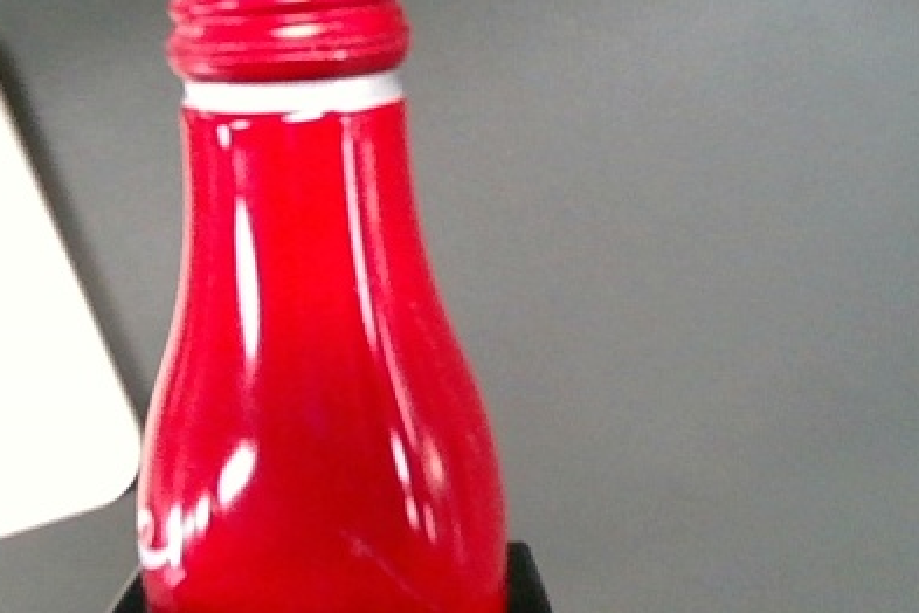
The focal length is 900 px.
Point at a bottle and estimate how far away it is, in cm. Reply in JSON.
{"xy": [321, 520], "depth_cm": 11.0}
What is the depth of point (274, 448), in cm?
11.0
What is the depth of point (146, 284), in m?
0.469
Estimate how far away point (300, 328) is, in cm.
10.9
